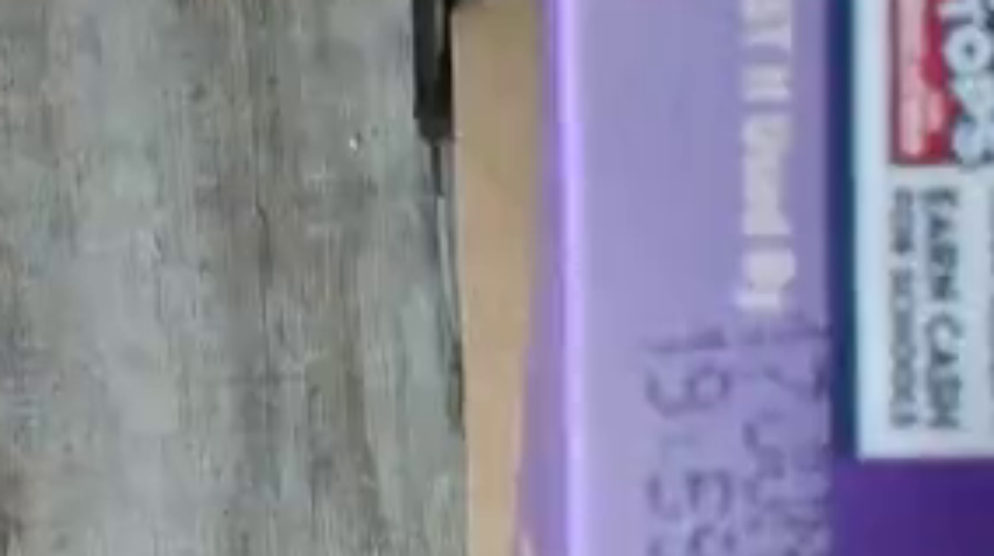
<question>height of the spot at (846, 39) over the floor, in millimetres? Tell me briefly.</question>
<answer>It's 277 millimeters up.</answer>
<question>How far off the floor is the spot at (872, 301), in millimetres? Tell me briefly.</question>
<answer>It's 277 millimeters up.</answer>
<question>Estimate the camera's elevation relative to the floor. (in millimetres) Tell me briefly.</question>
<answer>The camera is at 375 millimeters.</answer>
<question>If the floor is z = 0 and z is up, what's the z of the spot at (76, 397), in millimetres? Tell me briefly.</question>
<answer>Its height is 0 millimeters.</answer>
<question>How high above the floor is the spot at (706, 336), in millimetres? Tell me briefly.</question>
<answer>It's 276 millimeters up.</answer>
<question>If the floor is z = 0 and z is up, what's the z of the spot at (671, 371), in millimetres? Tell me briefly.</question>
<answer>Its height is 276 millimeters.</answer>
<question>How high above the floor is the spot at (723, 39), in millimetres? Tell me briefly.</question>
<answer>Its height is 276 millimeters.</answer>
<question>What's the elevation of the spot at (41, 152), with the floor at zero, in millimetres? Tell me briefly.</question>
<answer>Its height is 0 millimeters.</answer>
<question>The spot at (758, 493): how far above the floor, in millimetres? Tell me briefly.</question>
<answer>It's 276 millimeters up.</answer>
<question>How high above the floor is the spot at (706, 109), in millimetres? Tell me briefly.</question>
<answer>Its height is 276 millimeters.</answer>
